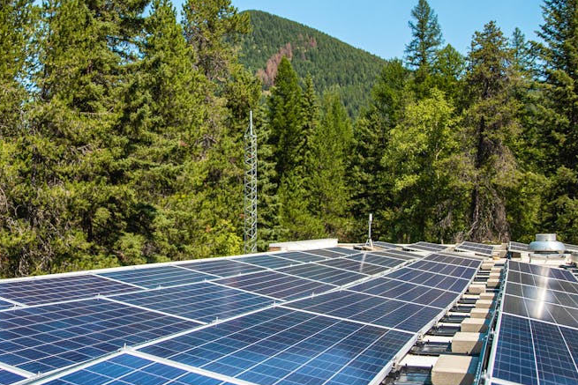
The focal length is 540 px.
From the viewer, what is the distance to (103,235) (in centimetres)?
3138

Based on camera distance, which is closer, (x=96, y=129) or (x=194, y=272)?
(x=194, y=272)

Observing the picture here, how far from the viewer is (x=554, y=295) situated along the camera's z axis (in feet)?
54.8

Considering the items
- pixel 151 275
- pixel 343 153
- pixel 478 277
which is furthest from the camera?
pixel 343 153

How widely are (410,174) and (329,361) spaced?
44.5m

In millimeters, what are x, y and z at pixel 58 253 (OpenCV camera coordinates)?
(-11959, 3163, 26873)

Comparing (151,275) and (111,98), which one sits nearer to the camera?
(151,275)

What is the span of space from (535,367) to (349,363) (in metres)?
2.56

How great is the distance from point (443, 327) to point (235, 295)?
16.4ft

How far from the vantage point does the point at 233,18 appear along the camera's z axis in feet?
155

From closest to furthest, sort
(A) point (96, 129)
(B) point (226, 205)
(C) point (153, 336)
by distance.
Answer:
(C) point (153, 336)
(A) point (96, 129)
(B) point (226, 205)

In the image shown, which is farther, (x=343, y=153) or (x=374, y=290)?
(x=343, y=153)

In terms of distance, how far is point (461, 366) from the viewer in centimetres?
949

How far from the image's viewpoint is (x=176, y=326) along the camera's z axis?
9788mm

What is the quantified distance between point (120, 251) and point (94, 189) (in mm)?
4195

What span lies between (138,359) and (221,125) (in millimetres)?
38157

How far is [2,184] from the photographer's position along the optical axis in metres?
23.8

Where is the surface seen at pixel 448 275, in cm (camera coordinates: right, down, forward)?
(597, 317, 2162)

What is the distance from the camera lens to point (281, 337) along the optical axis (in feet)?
31.6

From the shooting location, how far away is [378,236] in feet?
201

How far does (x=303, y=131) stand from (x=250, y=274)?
4817 cm

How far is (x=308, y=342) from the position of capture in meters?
9.49

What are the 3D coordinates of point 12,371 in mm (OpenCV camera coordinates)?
(-3660, 2382, 6746)
